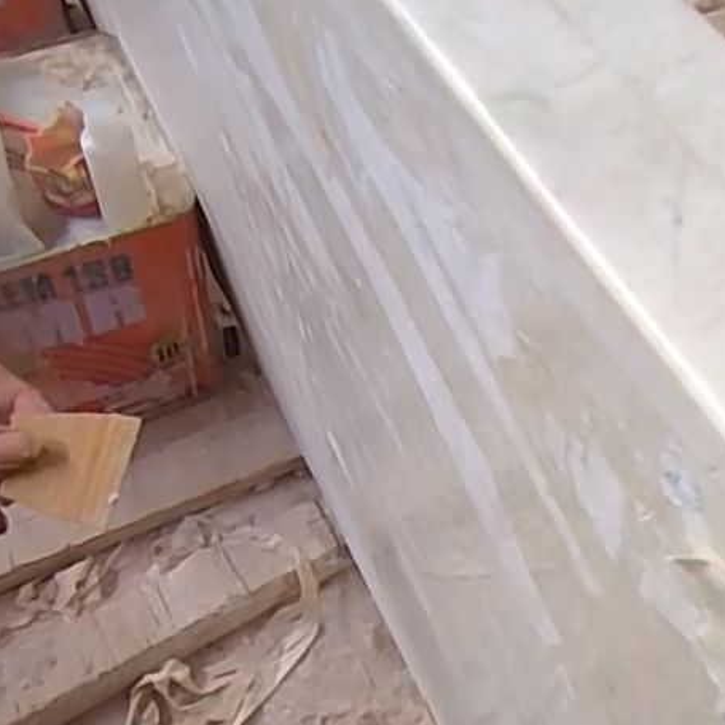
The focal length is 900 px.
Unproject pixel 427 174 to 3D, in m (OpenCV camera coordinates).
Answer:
(0.011, -0.032, 0.152)

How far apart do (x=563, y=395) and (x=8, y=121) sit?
2.316 ft

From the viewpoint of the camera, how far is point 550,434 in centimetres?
15.1

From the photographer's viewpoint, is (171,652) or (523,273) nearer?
(523,273)

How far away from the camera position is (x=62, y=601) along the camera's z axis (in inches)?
30.26

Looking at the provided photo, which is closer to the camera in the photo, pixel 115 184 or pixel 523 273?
pixel 523 273

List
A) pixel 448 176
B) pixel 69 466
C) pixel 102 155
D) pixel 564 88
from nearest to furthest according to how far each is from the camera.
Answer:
pixel 564 88 < pixel 448 176 < pixel 69 466 < pixel 102 155

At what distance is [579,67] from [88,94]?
0.723 metres

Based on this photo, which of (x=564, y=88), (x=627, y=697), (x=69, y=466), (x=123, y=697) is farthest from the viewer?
(x=123, y=697)

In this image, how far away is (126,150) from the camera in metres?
0.621

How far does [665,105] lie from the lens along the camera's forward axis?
0.119 metres

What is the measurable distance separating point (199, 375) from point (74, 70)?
0.292 m

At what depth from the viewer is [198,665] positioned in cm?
73.4

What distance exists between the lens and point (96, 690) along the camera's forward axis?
0.694 m

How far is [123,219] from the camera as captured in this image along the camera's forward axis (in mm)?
663

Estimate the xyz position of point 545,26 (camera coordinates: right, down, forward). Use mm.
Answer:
(26, -48, 129)

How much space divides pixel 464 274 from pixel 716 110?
0.169 ft

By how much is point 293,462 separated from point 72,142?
1.128 ft

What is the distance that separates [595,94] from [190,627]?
2.215ft

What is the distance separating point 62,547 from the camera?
77.1cm

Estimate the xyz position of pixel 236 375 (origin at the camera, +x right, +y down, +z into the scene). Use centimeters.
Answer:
(-13.1, 1.3, 93.0)

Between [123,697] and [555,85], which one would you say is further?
[123,697]

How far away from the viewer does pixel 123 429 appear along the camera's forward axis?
1.172ft
